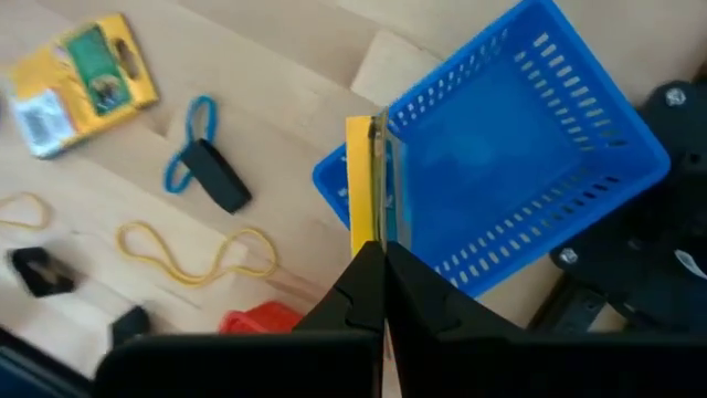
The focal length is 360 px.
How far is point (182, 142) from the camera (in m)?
0.28
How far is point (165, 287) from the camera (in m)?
0.29
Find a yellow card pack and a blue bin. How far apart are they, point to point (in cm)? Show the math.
Yellow card pack: pixel (82, 87), depth ≈ 27.0 cm
Blue bin: pixel (531, 150), depth ≈ 23.5 cm
Gap in the image plane ≈ 32.7 cm
Depth gap = 27.0 - 23.5 = 3.5 cm
Distance = √(gap in the image plane² + depth gap²) = √(32.7² + 3.5²) = 32.9 cm
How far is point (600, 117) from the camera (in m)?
0.19
